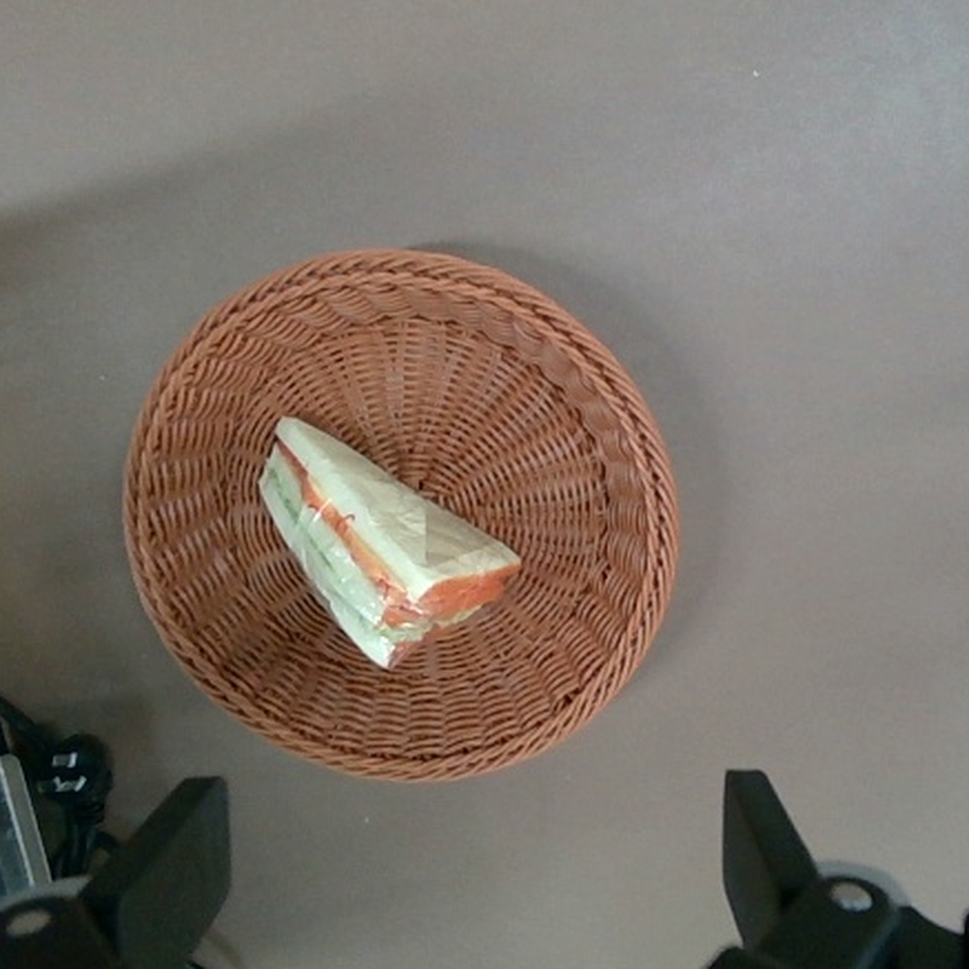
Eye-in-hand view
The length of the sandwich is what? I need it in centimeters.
I'd put the sandwich at 13.0 cm.
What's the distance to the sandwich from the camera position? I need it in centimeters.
It's about 39.7 cm away.
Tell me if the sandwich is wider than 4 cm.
yes
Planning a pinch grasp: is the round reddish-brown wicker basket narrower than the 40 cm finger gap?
yes
